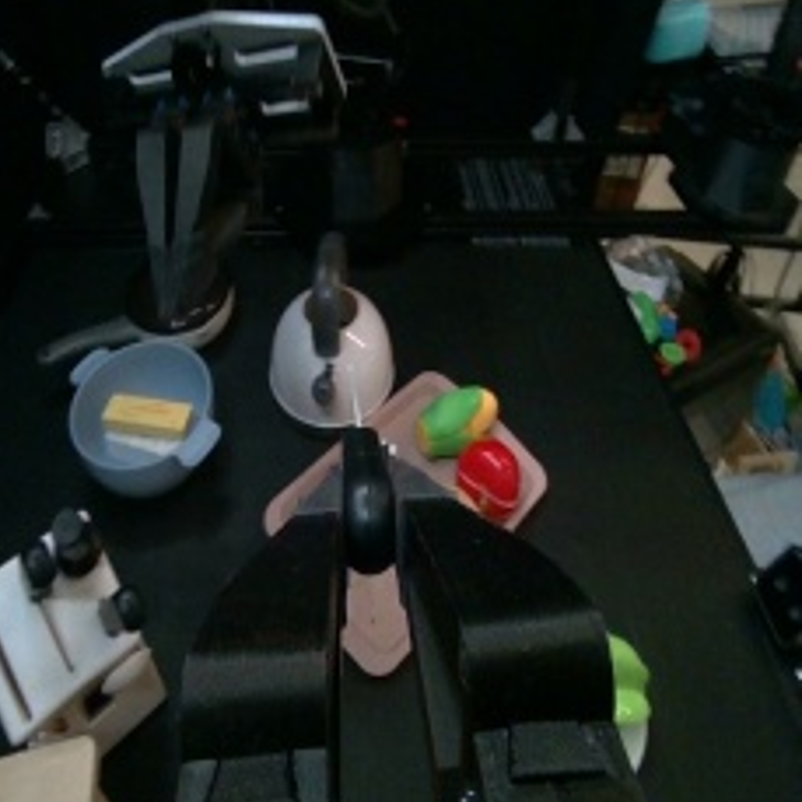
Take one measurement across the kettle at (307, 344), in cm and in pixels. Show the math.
Real size ≈ 10.4 cm
Endpoints: (271, 362), (375, 312)
Size in the image = √((375 - 271)² + (362 - 312)²) = 115 px
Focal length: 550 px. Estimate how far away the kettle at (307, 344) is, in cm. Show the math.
Distance = focal length · real size / size in the image = 550 · 10.4 / 115 = 49.7 cm
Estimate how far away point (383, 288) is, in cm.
63.4
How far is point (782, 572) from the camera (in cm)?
38.9
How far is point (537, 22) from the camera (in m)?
0.792
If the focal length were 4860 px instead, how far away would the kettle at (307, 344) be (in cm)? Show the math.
Distance = focal length · real size / size in the image = 4860 · 10.4 / 115 = 439.5 cm
